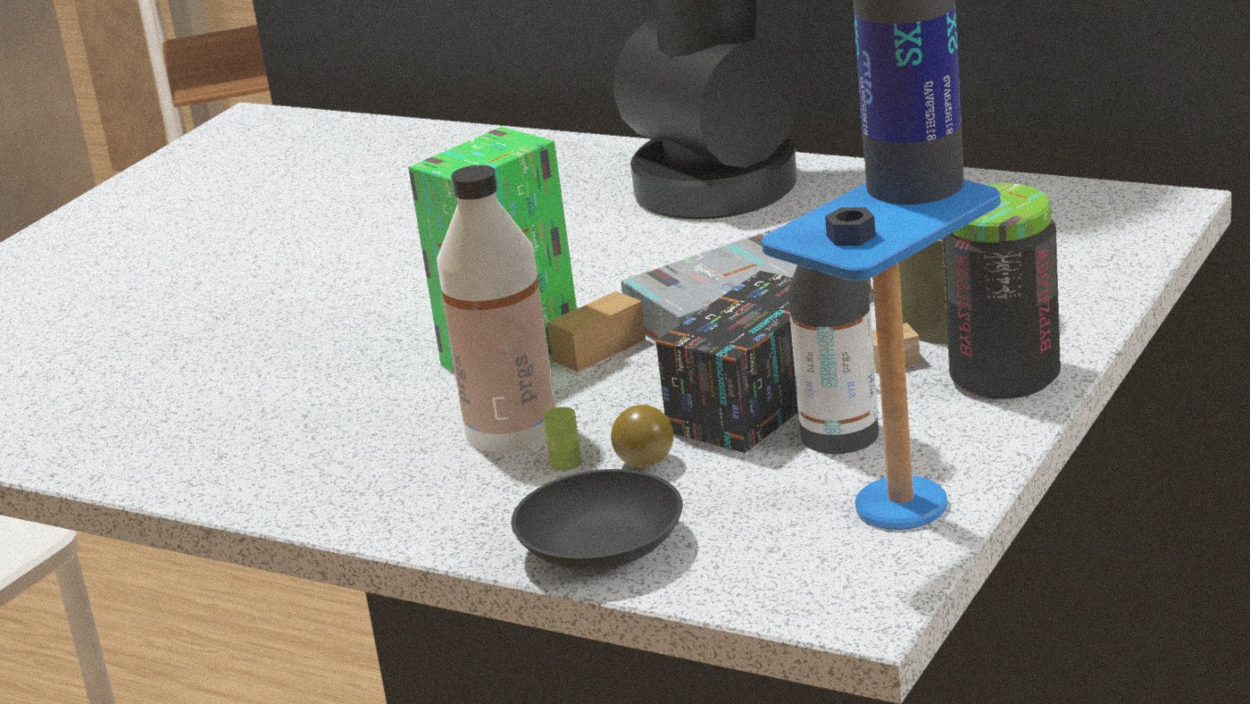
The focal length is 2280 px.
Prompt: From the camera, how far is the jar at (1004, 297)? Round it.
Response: approx. 1.5m

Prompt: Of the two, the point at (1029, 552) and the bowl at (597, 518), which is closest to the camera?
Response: the bowl at (597, 518)

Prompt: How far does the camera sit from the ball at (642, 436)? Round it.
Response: approx. 1.5m

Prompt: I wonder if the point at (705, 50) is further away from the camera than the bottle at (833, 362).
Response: yes

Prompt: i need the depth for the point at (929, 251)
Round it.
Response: approx. 1.6m

